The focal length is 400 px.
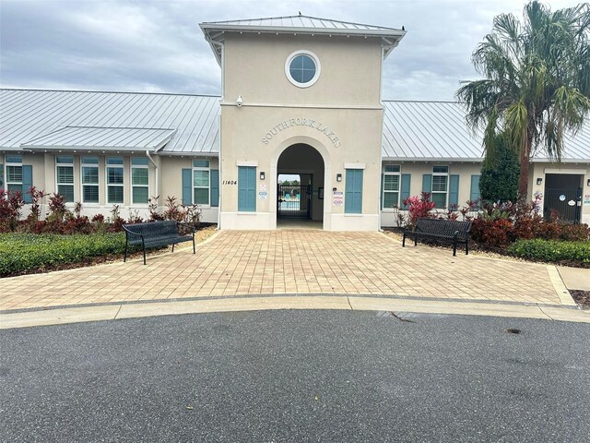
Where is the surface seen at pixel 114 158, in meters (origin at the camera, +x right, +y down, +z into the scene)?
(-7.65, -2.68, 17.14)

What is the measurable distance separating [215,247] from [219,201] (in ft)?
15.5

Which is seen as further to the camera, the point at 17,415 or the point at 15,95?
the point at 15,95

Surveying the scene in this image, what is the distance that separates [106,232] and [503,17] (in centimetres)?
1459

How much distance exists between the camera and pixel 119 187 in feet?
56.7

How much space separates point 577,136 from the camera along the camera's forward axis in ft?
67.5

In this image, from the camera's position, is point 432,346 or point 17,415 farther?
point 432,346

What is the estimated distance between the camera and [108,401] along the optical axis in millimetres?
3340

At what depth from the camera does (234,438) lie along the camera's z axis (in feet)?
9.46

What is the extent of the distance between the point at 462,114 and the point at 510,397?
873 inches

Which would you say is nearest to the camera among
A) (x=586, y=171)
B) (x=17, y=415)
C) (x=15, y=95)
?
(x=17, y=415)

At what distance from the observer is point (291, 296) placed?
21.1ft

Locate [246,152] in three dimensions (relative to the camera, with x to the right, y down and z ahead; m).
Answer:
(-1.87, -2.65, 15.56)

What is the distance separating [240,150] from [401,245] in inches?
283

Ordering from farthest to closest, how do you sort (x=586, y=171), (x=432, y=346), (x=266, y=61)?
1. (x=586, y=171)
2. (x=266, y=61)
3. (x=432, y=346)

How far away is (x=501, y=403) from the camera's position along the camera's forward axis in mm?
3410

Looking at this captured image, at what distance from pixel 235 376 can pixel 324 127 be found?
1307 cm

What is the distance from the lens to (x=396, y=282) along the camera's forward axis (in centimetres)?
752

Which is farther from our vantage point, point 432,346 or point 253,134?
point 253,134

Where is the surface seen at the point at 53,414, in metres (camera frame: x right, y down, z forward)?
(-1.88, 1.50, 3.14)

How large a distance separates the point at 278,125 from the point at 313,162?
6.34 m

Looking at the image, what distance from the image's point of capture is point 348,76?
15602 mm

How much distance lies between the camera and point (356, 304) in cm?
616
